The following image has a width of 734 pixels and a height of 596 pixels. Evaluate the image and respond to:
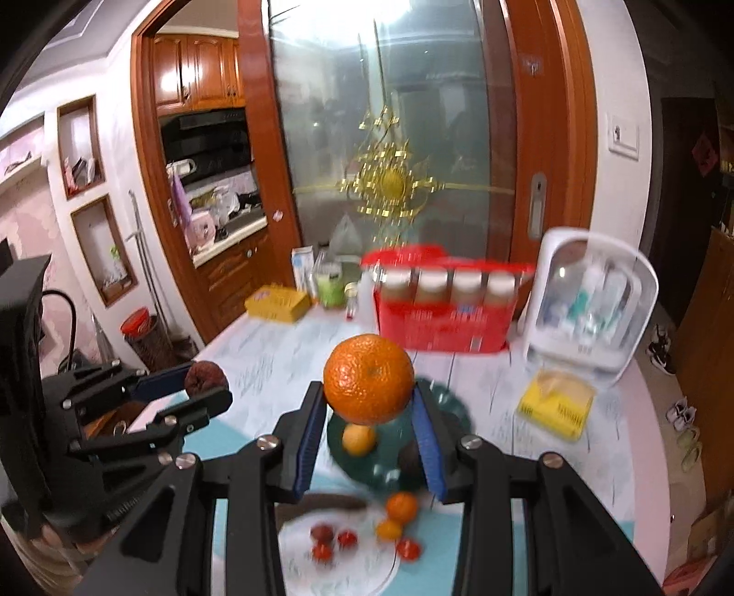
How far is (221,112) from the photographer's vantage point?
1309 mm

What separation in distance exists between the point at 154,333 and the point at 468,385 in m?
1.52

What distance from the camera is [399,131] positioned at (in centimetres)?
55.7

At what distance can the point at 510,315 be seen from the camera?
51.1 centimetres

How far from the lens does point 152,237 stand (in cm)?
113.4

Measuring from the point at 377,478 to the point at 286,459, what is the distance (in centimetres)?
37.2

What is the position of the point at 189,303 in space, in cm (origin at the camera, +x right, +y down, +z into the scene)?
(-96.2, -6.6, 129.0)

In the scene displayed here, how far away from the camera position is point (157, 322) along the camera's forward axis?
123.3 cm

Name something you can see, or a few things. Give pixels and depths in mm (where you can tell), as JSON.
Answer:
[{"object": "white plate", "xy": [302, 564]}, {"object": "white case", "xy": [592, 303], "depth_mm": 441}, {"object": "yellow packet", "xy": [558, 404], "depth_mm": 380}, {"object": "counter", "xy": [275, 362], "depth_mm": 631}, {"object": "yellow box", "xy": [277, 303], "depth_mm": 763}]

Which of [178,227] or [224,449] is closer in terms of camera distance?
[224,449]

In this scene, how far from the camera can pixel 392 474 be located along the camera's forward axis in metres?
0.39

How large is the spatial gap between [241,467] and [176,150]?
2086 millimetres

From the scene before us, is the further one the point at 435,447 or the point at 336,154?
the point at 336,154

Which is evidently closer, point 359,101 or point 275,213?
point 359,101

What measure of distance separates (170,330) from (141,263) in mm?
466

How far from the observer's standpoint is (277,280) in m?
1.97

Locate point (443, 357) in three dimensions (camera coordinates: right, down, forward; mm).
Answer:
(164, 92, 595)

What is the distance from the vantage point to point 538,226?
540 millimetres
